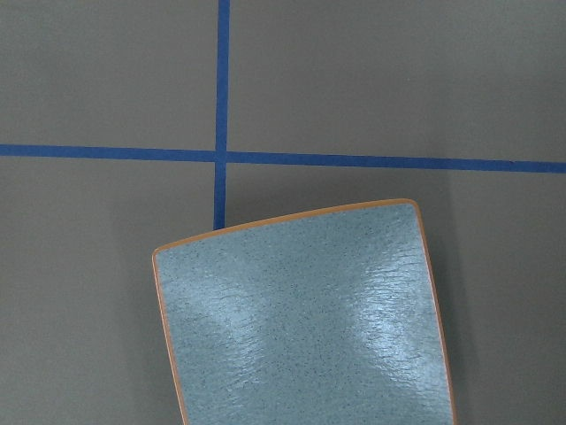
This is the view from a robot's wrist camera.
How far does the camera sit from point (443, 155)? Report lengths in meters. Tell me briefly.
The depth of point (443, 155) is 0.382 m.
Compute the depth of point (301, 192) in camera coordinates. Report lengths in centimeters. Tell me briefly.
The z-distance from the camera to point (301, 192) is 37.6 cm.
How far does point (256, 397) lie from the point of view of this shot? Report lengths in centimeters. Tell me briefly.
The distance between the lens and point (256, 397) is 31.8 cm.
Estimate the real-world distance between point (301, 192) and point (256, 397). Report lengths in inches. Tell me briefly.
The segment joining point (301, 192) and point (256, 397) has a length of 6.9 in.
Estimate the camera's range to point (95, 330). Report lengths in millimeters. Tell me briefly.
The distance from the camera to point (95, 330) is 371 mm.
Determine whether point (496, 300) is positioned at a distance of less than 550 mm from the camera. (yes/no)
Yes
